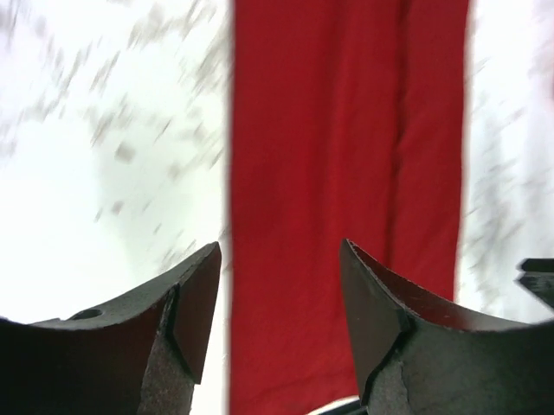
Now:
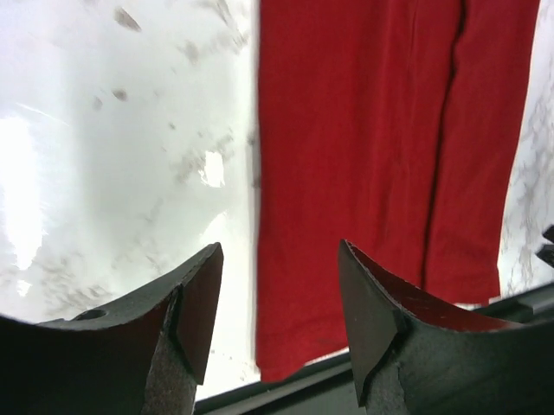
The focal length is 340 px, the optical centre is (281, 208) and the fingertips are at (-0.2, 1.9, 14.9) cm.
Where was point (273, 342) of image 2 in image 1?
[242, 408]
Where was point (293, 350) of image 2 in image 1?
[261, 414]
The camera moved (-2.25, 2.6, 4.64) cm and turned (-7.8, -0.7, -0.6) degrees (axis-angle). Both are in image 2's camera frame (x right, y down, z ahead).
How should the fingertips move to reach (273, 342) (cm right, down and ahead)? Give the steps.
Match in image 1: (242, 408)
Lens distortion: small
Without the rotation = (242, 408) rotated by (7.8, 0.7, 0.6) degrees = (247, 349)
Disparity in x = 247 - 273 = -26 px
Pixels from centre = 247 - 281 = -34 px
Depth = (focal length * move right - pixels from centre * move ahead) / disparity = (340 * (-2.25) - (-34) * 4.64) / (-26) = (-765 - (-157.76)) / (-26) = -607.24 / (-26) = 23.4 cm
Right of the camera = (x - centre x) * depth / focal length = (273 - 281) * 23.4 / 340 = -0.6 cm
Down from the camera = (y - centre y) * depth / focal length = (342 - 208) * 23.4 / 340 = 9.2 cm
From the fingertips = (right, down, depth) - fingertips = (-0.6, 9.2, 23.4) - (-0.2, 1.9, 14.9) = (-0.4, 7.3, 8.5) cm
Is that point where the fingertips would close? no
